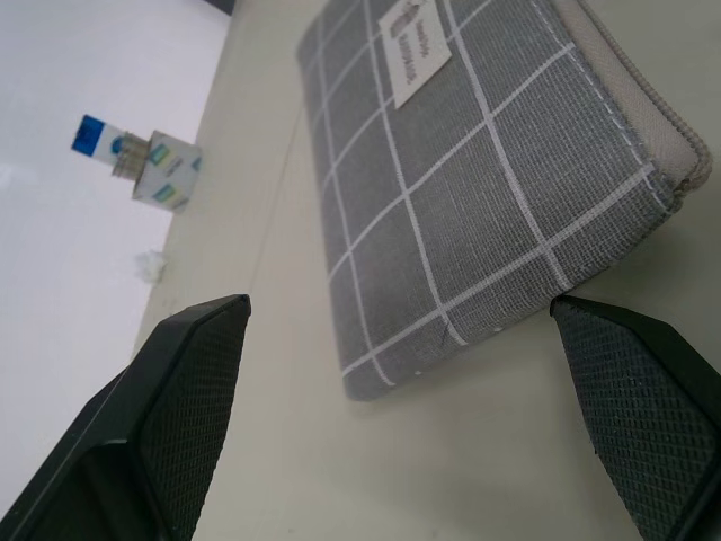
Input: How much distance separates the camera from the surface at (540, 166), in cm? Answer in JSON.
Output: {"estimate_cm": 9.9}
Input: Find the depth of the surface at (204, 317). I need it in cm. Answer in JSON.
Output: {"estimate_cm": 7.9}
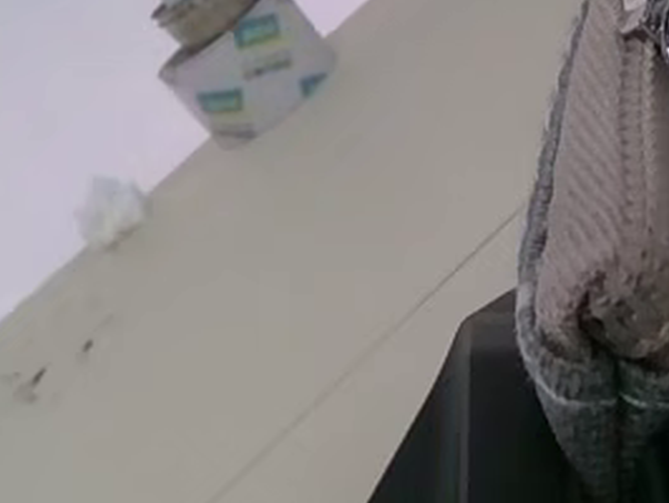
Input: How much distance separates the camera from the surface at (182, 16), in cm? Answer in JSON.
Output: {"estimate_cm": 56.4}
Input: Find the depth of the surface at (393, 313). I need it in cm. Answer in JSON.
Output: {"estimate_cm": 31.6}
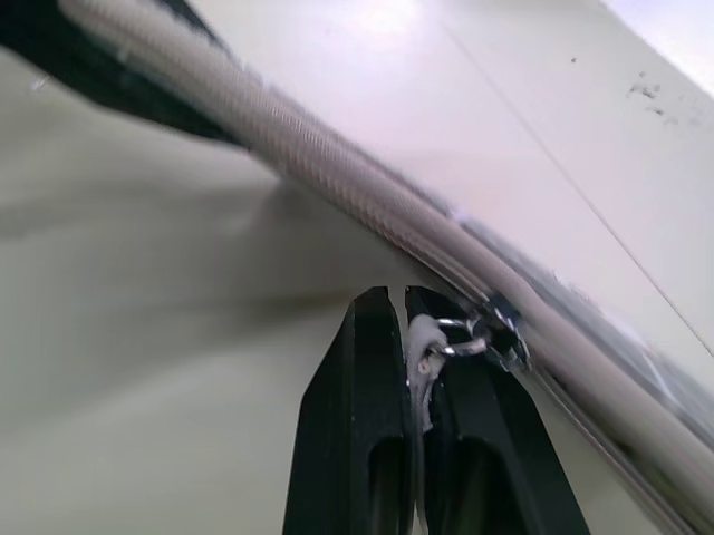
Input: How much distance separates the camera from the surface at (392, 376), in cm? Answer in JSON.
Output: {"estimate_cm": 6.3}
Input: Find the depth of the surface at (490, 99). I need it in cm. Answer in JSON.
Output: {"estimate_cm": 28.6}
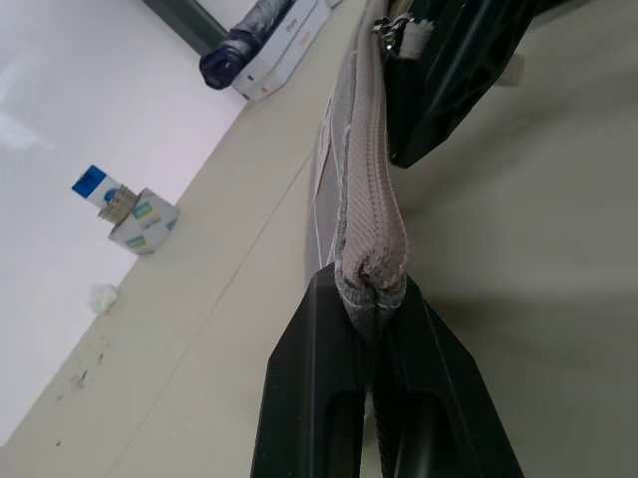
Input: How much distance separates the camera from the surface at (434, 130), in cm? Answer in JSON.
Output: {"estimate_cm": 12.2}
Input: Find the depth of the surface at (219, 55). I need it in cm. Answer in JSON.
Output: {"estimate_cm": 54.5}
